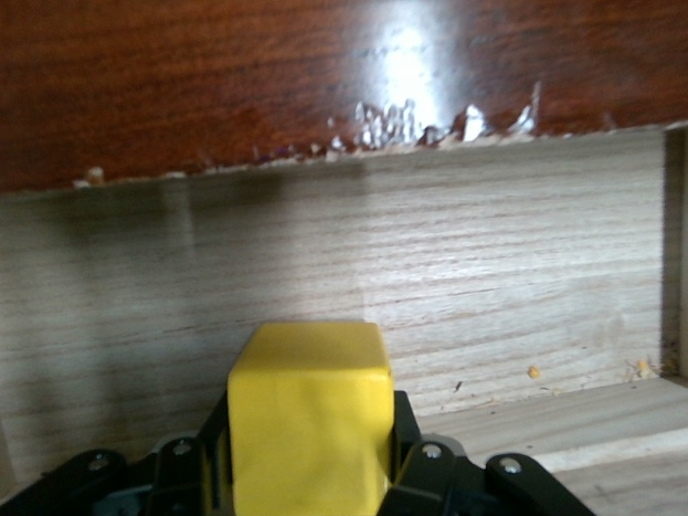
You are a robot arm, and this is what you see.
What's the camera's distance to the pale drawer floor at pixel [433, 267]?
179 millimetres.
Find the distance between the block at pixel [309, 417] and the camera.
129 millimetres.
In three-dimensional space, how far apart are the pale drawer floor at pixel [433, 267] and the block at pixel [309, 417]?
82 millimetres.
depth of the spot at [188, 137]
84 millimetres.
